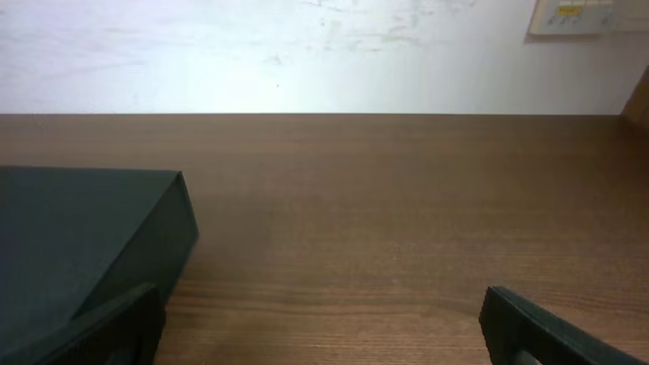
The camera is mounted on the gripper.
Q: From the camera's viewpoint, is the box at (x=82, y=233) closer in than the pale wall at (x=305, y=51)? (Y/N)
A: Y
